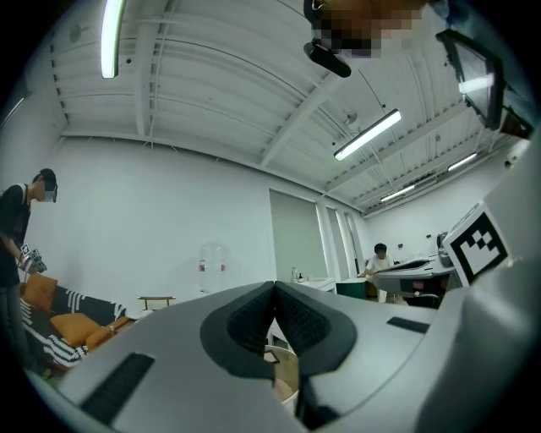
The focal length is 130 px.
farther item, point (243,248) vs point (339,206) = point (339,206)
more distant of point (328,124) / point (357,224) = point (357,224)
point (193,156) distance from viewpoint (metres) = 1.7
lens-to-point (260,245) distance (metres) = 1.8
camera depth of point (270,260) (metres) = 1.8
straight-line distance point (260,245) to point (243,248) (metres) = 0.3
